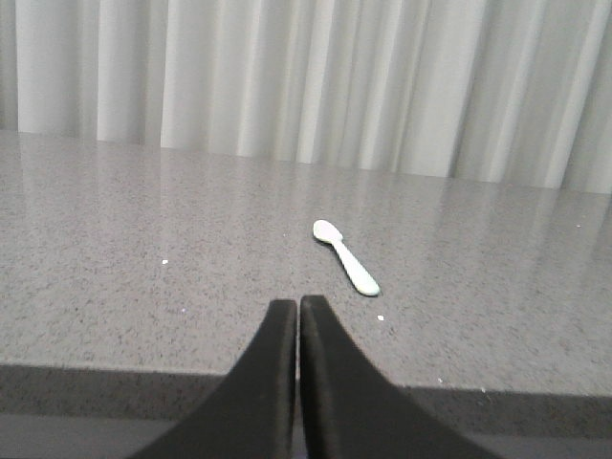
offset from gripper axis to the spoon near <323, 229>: right by 1.5 in and down by 5.8 in
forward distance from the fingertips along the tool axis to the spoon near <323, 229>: 15.3 in
